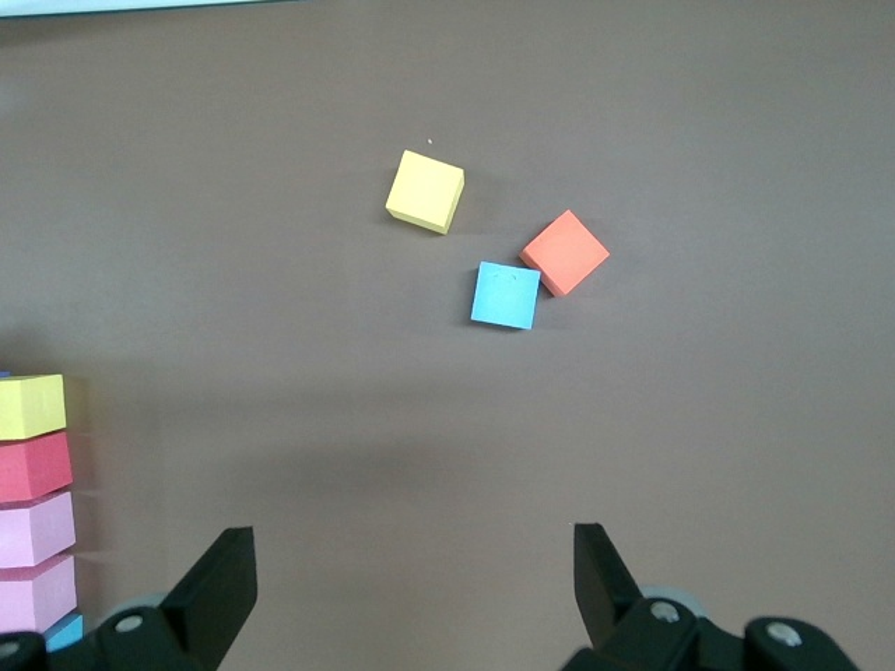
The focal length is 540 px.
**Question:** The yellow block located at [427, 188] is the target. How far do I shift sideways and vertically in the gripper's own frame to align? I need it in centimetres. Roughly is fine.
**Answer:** 1 cm to the left / 16 cm up

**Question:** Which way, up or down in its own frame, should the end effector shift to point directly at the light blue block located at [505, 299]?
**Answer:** Up

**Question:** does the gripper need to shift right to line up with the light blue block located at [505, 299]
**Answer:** Yes

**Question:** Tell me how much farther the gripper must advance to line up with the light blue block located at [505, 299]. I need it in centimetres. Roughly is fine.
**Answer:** Around 38 cm

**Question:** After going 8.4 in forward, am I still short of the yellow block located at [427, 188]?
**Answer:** Yes

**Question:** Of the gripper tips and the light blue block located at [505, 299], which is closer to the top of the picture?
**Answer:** The light blue block located at [505, 299]

